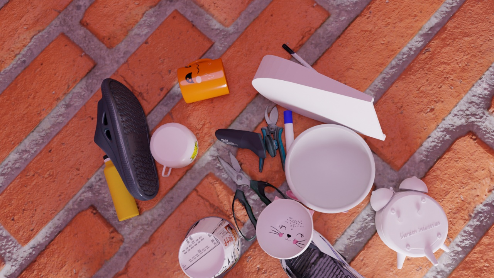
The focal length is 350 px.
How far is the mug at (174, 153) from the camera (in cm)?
75.3
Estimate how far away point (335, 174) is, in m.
0.693
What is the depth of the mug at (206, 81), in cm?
77.7
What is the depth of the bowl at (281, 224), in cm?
70.1
